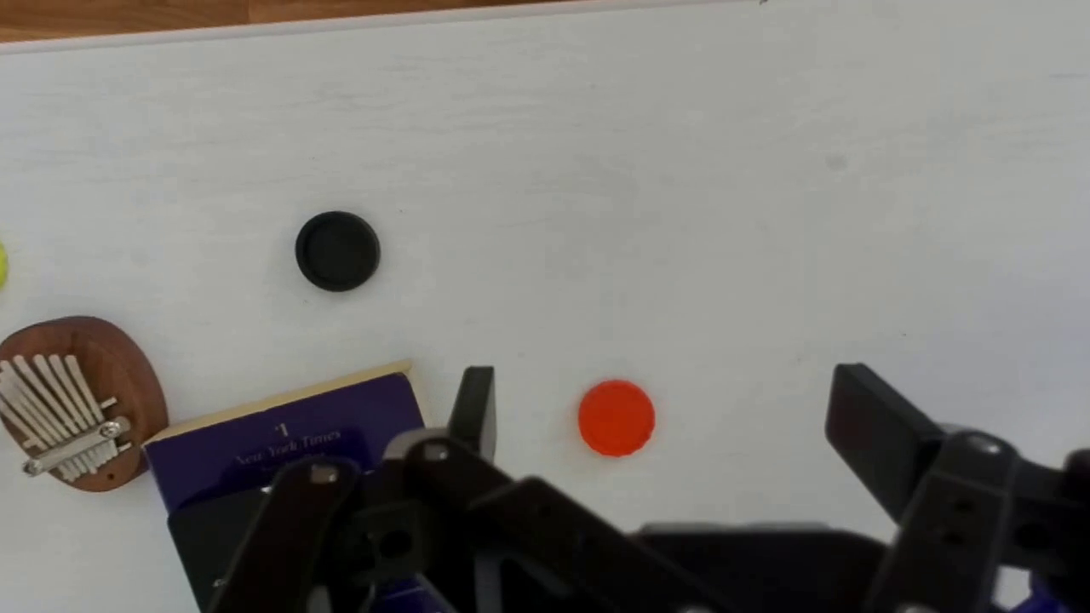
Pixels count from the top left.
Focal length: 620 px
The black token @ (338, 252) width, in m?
0.032
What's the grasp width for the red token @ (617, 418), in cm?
3.3
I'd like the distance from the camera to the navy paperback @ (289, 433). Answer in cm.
23.0
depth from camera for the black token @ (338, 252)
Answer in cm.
24.8
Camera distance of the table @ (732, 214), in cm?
25.3
